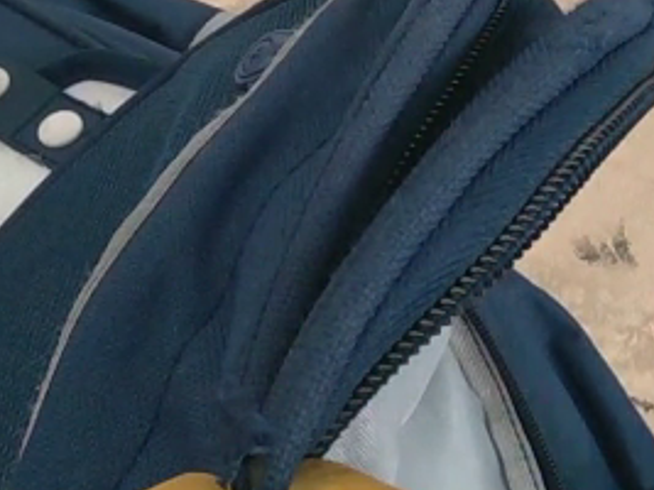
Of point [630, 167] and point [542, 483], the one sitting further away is point [630, 167].
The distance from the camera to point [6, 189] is twenty-nine centimetres.
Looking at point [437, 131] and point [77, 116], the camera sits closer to point [437, 131].
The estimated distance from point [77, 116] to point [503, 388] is sixteen centimetres.
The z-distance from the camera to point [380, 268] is nine centimetres.
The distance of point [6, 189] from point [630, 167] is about thirty-one centimetres.
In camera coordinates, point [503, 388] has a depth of twenty-nine centimetres.
